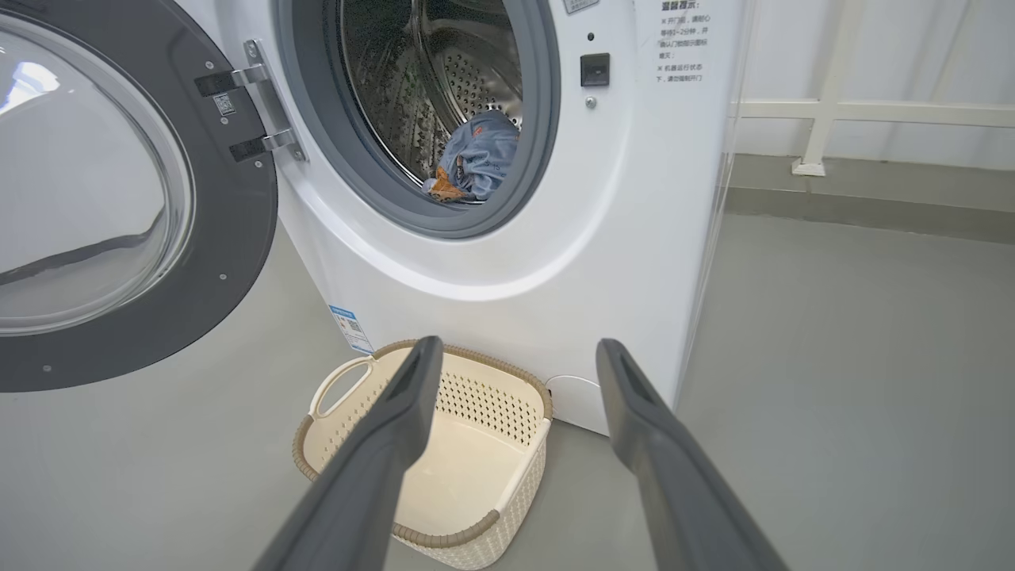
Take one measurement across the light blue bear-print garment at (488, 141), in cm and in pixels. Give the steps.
True span: about 11.2 cm
Edges: (456, 185), (507, 118)
Apparent span = sqrt((507 - 456)^2 + (185 - 118)^2) = 84 px
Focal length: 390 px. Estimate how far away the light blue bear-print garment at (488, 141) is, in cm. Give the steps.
Depth = focal length * true span / apparent span = 390 * 11.2 / 84 = 52.0 cm
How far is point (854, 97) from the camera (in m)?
0.764
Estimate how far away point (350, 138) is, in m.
0.473
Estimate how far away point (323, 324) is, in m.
0.825
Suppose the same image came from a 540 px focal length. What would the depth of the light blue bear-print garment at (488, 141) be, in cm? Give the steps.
Depth = focal length * true span / apparent span = 540 * 11.2 / 84 = 72.0 cm
